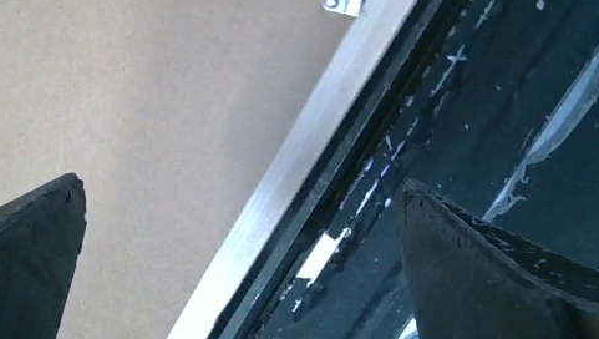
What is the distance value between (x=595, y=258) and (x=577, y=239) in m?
0.01

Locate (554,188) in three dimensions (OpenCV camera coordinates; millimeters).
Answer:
(118, 8, 259)

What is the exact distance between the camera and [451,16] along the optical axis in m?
0.26

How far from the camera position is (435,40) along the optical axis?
263 millimetres

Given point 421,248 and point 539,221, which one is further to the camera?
point 539,221

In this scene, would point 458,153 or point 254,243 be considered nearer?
point 254,243

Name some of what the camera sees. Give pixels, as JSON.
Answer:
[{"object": "backing board", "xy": [47, 9]}]

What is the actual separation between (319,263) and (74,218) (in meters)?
0.17

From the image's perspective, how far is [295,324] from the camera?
29.9 cm

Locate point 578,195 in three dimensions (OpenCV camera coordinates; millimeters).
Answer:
(128, 11, 258)

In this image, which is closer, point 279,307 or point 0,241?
point 0,241

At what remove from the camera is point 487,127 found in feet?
0.86

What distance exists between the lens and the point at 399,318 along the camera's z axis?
286 millimetres

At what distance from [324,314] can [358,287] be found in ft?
0.08

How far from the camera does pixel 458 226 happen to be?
10.9 centimetres

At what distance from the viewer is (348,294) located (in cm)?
29.1

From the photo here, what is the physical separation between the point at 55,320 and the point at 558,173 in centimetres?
22.4

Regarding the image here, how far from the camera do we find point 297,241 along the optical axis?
0.29 metres
